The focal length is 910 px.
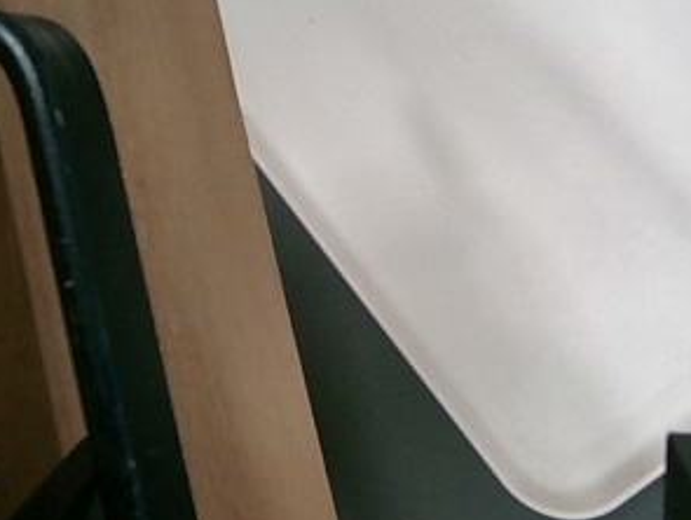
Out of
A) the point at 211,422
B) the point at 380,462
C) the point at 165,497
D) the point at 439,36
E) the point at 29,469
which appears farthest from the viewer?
the point at 380,462

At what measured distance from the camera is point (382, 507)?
435mm

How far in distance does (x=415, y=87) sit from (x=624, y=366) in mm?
149

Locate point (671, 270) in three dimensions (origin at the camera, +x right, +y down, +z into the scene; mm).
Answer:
(132, 5, 357)

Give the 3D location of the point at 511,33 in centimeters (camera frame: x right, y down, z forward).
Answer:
(7.1, -9.6, 37.2)

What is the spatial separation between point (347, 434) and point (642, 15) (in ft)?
0.764

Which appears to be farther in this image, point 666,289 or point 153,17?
point 666,289

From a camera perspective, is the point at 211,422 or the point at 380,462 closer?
the point at 211,422

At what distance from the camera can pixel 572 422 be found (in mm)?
385

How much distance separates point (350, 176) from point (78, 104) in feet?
0.936

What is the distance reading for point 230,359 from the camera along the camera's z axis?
0.700 ft

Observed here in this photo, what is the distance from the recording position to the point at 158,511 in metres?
0.131

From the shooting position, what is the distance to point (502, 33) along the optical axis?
14.70 inches

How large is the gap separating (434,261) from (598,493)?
11.9 cm

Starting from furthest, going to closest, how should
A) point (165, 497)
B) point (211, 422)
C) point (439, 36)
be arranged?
1. point (439, 36)
2. point (211, 422)
3. point (165, 497)

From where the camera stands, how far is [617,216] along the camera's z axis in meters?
0.363

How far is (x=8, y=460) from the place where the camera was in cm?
15.7

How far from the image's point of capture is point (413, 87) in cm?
39.6

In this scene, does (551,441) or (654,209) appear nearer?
(654,209)

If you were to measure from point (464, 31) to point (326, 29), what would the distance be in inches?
2.66

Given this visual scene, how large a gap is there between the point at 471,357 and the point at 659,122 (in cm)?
13.0

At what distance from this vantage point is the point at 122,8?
208mm

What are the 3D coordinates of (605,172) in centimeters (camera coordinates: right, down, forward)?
(10.7, -3.6, 36.3)
